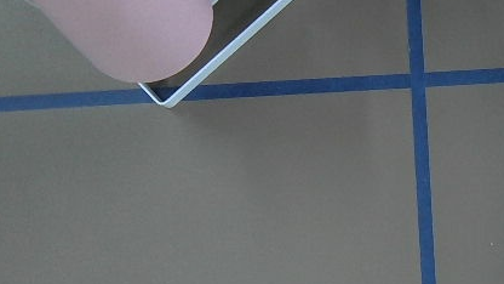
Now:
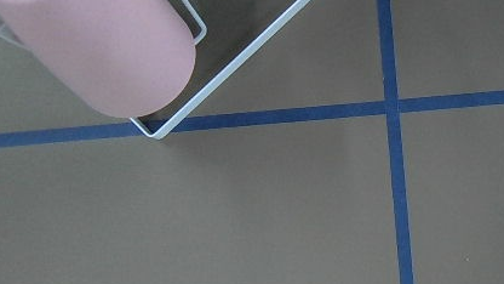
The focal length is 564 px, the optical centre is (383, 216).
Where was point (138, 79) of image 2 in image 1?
[152, 40]
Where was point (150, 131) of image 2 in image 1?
[161, 99]
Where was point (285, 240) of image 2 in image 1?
[301, 219]
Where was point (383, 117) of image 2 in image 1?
[408, 91]
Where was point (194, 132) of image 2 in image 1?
[207, 102]
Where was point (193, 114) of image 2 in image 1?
[206, 82]
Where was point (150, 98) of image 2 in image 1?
[162, 62]
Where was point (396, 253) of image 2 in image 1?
[417, 235]
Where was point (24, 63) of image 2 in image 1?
[27, 22]
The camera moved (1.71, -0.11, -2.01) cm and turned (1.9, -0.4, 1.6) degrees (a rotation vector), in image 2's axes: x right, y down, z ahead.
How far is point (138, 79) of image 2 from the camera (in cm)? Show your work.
Match in image 1: (152, 40)
Lens distortion: small
Corrected for the turn = (152, 40) rotated by (-1.9, 0.4, -1.6) degrees = (154, 67)
Parallax in x = 154 - 138 = 16 px
Pixels from centre = 154 - 383 = -229 px
Depth = (focal length * move right - pixels from centre * move ahead) / parallax = (564 * 1.71 - (-229) * (-2.01)) / 16 = (964.44 - 460.29) / 16 = 504.15 / 16 = 31.5 cm
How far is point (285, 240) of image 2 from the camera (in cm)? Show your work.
Match in image 1: (301, 219)
Lens distortion: small
Corrected for the turn = (301, 219) rotated by (-1.9, 0.4, -1.6) degrees = (305, 240)
Parallax in x = 305 - 285 = 20 px
Pixels from centre = 305 - 383 = -78 px
Depth = (focal length * move right - pixels from centre * move ahead) / parallax = (564 * 1.71 - (-78) * (-2.01)) / 20 = (964.44 - 156.78) / 20 = 807.66 / 20 = 40.4 cm
